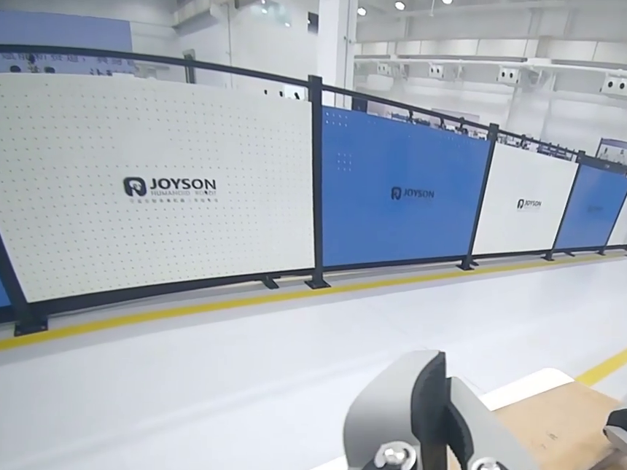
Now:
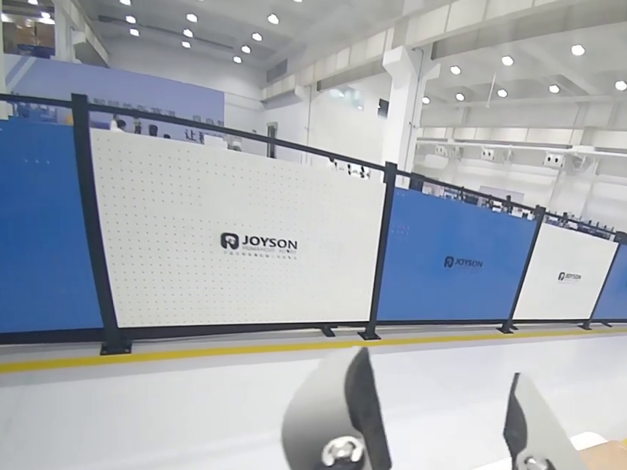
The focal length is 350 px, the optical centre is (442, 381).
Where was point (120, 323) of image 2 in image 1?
[29, 297]
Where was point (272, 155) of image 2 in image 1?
[172, 78]
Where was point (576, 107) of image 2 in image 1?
[529, 14]
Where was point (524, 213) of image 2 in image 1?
[480, 136]
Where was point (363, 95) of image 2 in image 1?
[289, 9]
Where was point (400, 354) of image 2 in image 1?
[353, 301]
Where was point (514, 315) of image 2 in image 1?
[473, 250]
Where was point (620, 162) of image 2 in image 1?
[578, 75]
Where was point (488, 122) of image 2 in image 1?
[434, 34]
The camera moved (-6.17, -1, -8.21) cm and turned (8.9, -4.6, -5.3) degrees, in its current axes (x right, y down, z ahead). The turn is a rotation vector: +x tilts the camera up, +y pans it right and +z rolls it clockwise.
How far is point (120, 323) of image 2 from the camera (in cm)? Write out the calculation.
Same point in image 1: (29, 297)
Lens distortion: too large to triangulate
Depth: about 174.6 cm
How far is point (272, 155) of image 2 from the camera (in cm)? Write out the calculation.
Same point in image 1: (172, 78)
Lens distortion: too large to triangulate
Depth: about 179.7 cm
